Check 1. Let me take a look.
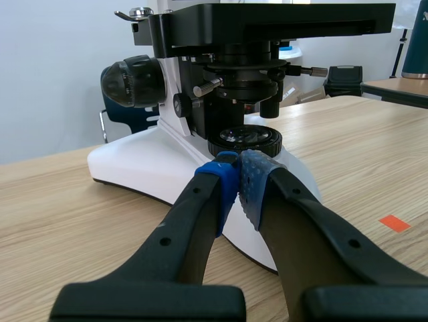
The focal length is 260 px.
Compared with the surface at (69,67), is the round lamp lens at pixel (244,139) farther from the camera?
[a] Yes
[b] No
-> [b] No
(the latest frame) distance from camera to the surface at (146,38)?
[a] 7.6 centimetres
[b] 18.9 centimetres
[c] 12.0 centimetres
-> [b] 18.9 centimetres
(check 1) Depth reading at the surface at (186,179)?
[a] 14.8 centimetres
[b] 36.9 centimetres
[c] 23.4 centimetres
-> [c] 23.4 centimetres
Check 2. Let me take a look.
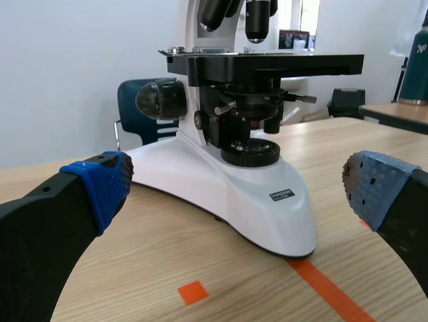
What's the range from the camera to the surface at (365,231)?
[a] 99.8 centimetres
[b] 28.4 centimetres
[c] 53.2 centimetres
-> [b] 28.4 centimetres
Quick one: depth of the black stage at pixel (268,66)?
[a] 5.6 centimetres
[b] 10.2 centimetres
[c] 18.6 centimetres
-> [c] 18.6 centimetres
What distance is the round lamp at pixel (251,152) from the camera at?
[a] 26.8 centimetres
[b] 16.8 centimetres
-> [a] 26.8 centimetres
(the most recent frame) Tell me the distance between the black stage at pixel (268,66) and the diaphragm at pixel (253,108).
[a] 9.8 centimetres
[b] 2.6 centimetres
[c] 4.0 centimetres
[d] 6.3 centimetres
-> [d] 6.3 centimetres
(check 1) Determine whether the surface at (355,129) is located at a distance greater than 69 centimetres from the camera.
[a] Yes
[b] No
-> [b] No
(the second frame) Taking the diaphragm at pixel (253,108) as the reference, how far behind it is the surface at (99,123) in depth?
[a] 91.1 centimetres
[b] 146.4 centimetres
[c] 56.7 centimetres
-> [a] 91.1 centimetres
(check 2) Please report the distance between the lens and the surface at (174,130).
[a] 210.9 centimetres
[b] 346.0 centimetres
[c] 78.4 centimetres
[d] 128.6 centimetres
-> [d] 128.6 centimetres
